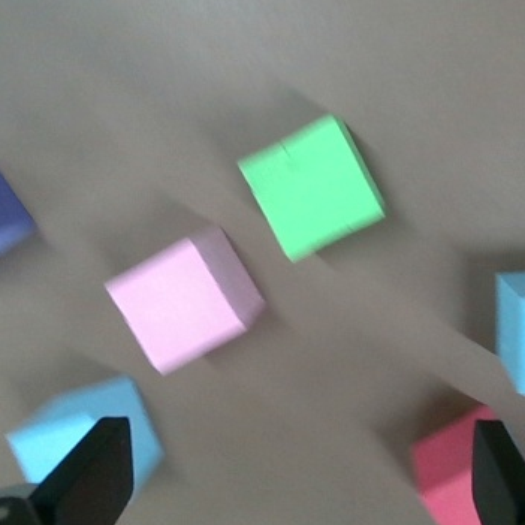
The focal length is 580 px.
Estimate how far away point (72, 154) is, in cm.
39.1
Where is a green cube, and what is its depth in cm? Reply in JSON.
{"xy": [314, 190], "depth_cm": 32.4}
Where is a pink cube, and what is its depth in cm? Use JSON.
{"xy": [189, 298], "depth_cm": 34.2}
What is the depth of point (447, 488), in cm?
35.2
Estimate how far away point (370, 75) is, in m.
0.37
